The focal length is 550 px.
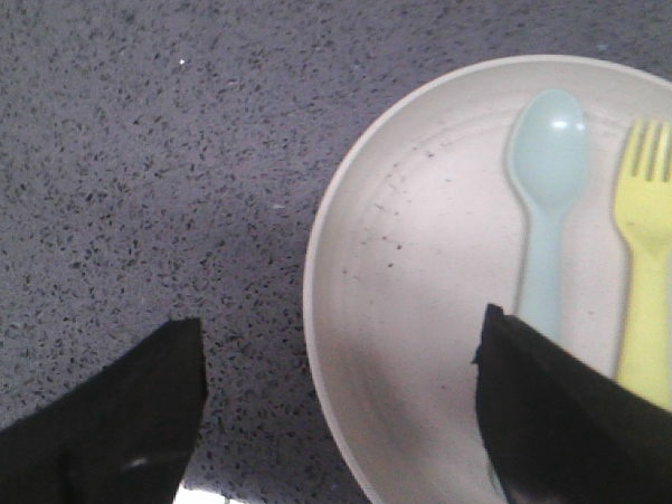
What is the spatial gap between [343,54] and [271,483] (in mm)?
180

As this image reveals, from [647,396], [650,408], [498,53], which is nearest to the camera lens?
[650,408]

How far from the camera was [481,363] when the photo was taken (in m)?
0.115

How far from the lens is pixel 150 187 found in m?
0.227

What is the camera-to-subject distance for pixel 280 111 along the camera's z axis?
0.238m

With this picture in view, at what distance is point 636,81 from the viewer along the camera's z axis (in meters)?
0.219

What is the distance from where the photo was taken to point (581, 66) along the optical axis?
22.0cm

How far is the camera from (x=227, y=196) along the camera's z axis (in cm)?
22.7

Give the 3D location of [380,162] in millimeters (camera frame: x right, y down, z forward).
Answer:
(18, -36, 218)

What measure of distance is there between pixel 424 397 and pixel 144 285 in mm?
115

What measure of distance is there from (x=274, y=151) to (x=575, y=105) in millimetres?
126

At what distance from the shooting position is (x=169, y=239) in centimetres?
22.1

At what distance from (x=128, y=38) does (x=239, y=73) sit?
54mm

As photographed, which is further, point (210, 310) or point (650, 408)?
point (210, 310)

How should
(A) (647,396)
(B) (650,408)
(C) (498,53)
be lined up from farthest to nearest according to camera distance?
(C) (498,53), (A) (647,396), (B) (650,408)

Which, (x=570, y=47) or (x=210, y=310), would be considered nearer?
(x=210, y=310)

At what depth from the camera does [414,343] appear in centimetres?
21.3

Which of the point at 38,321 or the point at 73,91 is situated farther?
the point at 73,91

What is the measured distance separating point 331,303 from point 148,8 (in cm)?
16.3

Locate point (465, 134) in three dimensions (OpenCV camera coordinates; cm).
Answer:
(5.5, -5.0, 23.0)

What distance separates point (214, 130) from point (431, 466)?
15.9cm

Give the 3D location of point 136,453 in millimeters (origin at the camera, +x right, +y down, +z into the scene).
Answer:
(-30, 30, 85)

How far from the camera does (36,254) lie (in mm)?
218
